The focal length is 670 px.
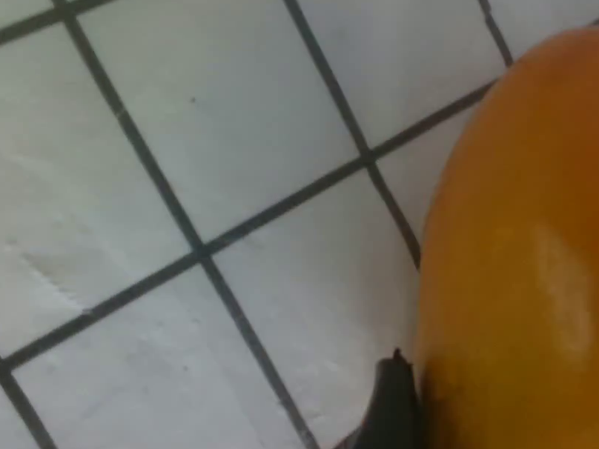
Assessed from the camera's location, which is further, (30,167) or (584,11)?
(584,11)

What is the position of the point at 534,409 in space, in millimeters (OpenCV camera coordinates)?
(30, 23, 83)

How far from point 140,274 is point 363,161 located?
2.11 inches

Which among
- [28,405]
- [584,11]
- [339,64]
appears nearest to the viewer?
[28,405]

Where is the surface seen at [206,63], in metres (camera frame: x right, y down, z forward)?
(-0.019, -0.033, 0.138)

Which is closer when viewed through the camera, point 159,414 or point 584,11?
point 159,414

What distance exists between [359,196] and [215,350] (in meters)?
0.04

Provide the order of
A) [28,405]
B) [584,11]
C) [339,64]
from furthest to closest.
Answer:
1. [584,11]
2. [339,64]
3. [28,405]

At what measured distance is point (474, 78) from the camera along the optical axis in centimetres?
15.9

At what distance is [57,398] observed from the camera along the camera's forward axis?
0.13 m

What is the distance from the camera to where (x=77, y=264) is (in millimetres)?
129

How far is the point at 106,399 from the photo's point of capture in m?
0.13

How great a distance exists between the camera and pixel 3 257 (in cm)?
12.5

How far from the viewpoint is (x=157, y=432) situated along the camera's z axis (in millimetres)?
132

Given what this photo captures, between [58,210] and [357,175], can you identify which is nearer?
[58,210]

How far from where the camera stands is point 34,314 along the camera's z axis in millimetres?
126

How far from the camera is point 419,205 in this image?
6.04 inches

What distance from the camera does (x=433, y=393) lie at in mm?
98

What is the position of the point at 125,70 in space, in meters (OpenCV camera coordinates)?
(-0.033, -0.030, 0.133)

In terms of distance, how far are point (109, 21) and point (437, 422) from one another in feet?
0.31

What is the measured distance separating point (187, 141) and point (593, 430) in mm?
91

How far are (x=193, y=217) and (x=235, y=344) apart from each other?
27mm

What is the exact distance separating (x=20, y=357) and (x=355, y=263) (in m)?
0.07
